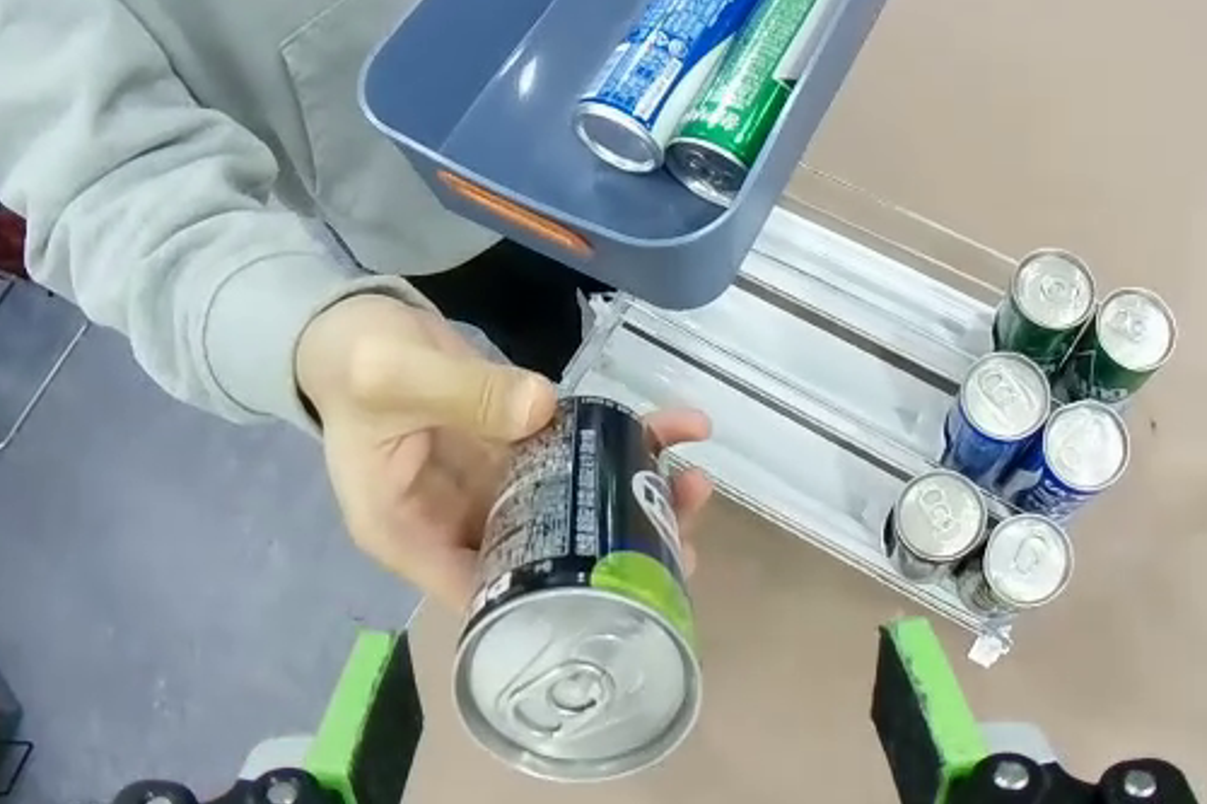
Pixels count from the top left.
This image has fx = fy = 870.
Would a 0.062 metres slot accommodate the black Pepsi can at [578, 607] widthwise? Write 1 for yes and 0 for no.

1

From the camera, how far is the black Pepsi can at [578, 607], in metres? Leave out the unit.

0.183

